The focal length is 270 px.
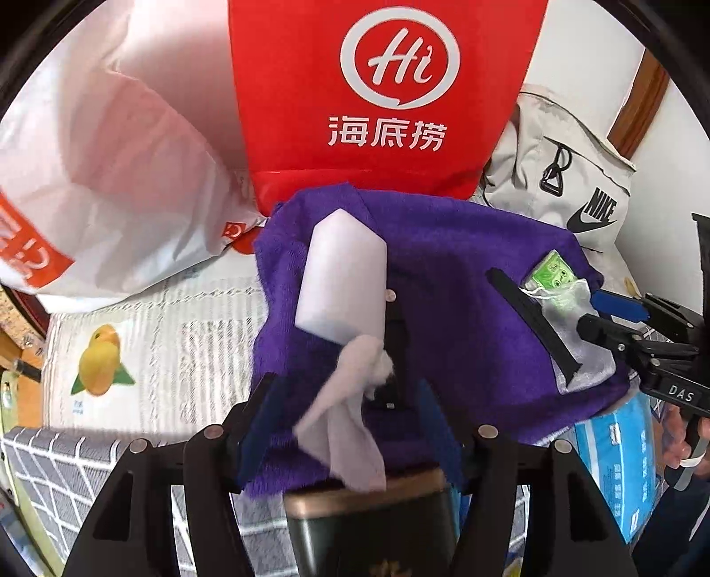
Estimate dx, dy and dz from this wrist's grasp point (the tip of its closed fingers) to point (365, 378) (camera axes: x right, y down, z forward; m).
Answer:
(0.008, 0.001, 0.007)

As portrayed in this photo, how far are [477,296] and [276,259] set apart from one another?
0.167m

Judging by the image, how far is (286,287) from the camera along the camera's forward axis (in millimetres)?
171

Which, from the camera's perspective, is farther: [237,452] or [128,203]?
[128,203]

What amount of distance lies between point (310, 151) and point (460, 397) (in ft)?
0.716

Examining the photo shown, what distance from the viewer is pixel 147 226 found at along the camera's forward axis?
0.452 ft

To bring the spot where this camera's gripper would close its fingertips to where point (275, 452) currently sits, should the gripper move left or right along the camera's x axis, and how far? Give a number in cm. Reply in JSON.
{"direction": "left", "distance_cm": 3.4}

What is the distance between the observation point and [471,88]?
0.142m

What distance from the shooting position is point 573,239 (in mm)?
246

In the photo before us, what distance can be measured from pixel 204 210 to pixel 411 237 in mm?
178

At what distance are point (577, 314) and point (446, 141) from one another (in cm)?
20.5

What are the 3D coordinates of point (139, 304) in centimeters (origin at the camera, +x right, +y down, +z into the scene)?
(-18.5, -0.3, 18.6)

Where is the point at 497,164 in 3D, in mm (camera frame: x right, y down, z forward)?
(167, -162, 245)

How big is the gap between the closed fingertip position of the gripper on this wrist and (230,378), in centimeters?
9.4

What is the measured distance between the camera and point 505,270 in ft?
0.785

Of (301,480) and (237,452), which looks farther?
(301,480)

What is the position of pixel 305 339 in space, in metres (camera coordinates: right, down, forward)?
(-0.027, 0.018, 0.160)

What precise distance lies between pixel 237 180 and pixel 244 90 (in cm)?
10.1

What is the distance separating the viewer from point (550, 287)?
8.24 inches

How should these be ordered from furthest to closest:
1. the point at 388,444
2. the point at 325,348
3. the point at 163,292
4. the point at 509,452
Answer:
the point at 163,292 > the point at 325,348 > the point at 388,444 > the point at 509,452

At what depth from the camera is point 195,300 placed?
0.196 metres

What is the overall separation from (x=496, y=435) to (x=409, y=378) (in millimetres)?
111

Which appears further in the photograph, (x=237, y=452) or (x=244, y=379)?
(x=244, y=379)

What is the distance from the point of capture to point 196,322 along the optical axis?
18.8cm

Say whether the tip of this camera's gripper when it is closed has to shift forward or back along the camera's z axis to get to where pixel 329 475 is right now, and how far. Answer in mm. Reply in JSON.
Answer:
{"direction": "back", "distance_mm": 28}

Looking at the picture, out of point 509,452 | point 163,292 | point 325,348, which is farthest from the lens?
point 163,292

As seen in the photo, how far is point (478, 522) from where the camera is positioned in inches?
1.63
